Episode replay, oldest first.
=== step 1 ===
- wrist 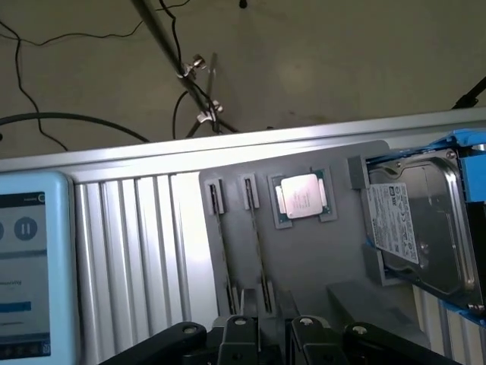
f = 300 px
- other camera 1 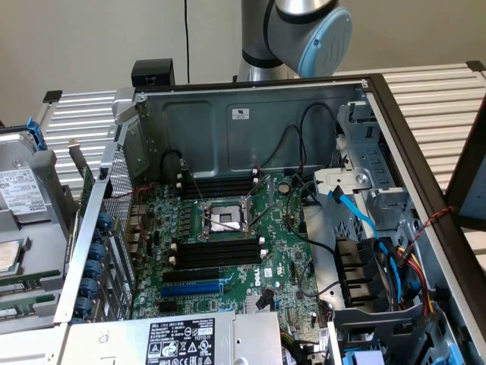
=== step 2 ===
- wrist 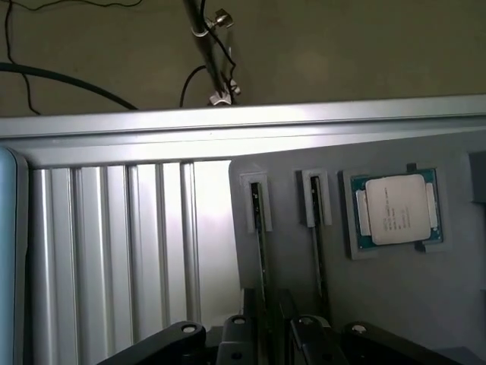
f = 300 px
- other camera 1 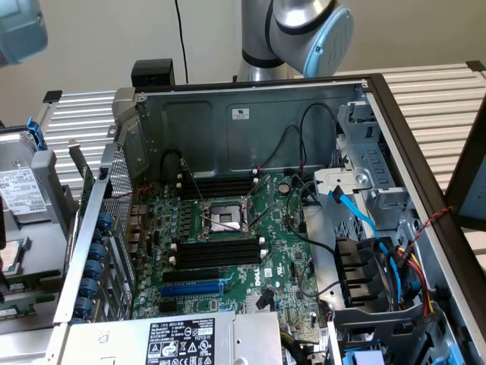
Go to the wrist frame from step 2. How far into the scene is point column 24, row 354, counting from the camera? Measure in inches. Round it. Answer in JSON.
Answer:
{"answer_in": 8}
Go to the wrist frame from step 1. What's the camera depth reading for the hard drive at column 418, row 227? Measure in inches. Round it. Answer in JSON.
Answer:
{"answer_in": 8}
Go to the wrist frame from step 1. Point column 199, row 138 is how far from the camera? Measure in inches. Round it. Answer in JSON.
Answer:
{"answer_in": 13}
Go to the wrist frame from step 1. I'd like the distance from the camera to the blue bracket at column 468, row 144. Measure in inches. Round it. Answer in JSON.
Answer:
{"answer_in": 6}
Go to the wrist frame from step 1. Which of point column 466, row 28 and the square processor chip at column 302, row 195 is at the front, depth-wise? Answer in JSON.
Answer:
{"answer": "square processor chip at column 302, row 195"}
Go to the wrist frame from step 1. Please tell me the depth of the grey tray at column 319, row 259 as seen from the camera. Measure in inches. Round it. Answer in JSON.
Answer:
{"answer_in": 13}
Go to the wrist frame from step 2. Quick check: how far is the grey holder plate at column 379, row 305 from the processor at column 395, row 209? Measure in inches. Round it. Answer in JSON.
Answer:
{"answer_in": 3}
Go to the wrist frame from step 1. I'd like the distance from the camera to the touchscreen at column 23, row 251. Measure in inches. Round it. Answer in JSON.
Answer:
{"answer_in": 12}
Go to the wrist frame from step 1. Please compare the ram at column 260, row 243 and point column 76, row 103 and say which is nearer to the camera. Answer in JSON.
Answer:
{"answer": "ram at column 260, row 243"}
